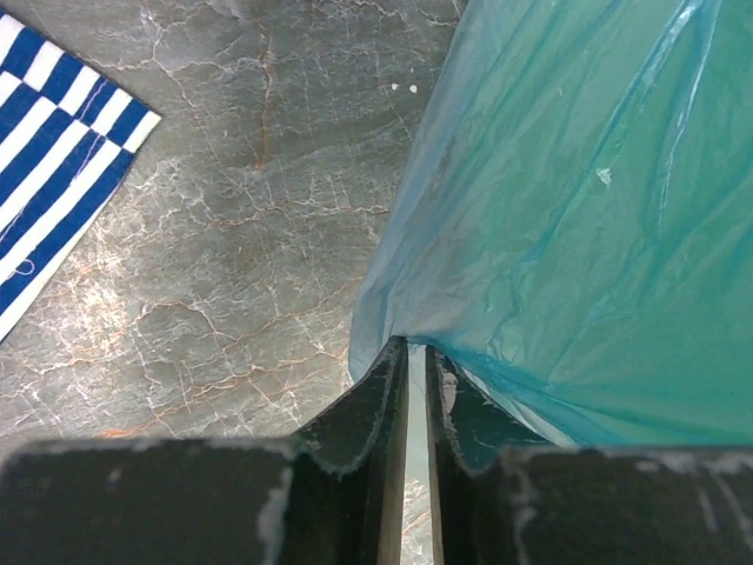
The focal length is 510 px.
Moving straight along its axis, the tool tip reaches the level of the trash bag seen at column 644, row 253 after 6.8 centimetres.
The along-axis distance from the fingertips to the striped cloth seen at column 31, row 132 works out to 4.4 centimetres.
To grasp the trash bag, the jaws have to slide right.
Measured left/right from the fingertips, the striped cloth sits 10.8 centimetres to the left.
